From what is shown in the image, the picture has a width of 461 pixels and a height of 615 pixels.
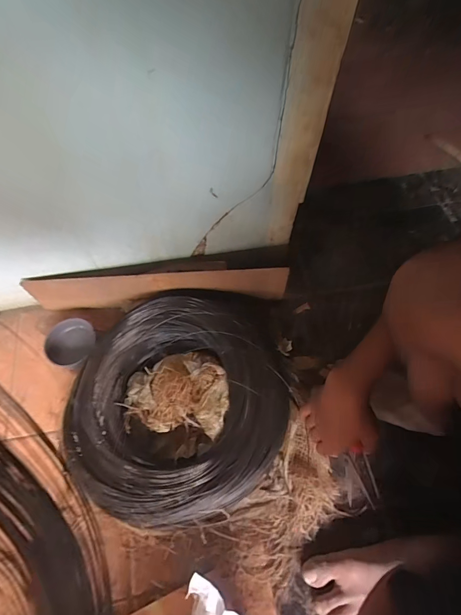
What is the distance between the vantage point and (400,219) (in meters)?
0.850

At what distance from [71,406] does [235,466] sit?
11.11 inches

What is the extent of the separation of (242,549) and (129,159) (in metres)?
0.605

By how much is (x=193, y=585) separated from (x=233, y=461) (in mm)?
157

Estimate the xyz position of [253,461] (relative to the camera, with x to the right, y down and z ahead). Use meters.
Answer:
(0.034, 0.233, 0.503)

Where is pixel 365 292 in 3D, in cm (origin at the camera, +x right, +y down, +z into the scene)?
(29.9, -3.4, 73.9)

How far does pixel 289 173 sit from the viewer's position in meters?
0.544

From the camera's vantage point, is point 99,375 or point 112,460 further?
point 99,375

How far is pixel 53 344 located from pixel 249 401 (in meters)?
0.394

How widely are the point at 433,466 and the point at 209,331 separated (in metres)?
0.434

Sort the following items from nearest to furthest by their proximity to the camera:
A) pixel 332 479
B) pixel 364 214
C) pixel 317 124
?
pixel 317 124, pixel 332 479, pixel 364 214

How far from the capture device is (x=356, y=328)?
2.321 ft

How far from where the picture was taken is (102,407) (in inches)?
21.39

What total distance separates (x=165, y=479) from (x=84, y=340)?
0.321 m

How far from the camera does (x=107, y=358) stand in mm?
587

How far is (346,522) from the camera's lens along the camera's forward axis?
0.537 meters

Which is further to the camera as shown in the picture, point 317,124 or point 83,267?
point 83,267

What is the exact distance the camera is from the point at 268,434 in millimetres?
521

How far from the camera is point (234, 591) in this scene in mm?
492

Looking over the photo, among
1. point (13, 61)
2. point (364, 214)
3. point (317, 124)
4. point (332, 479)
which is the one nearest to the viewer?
point (13, 61)

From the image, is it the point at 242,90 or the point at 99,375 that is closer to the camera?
the point at 242,90

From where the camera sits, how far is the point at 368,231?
2.739 ft

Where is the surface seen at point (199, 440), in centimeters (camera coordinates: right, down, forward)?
(-5.2, 22.4, 56.4)
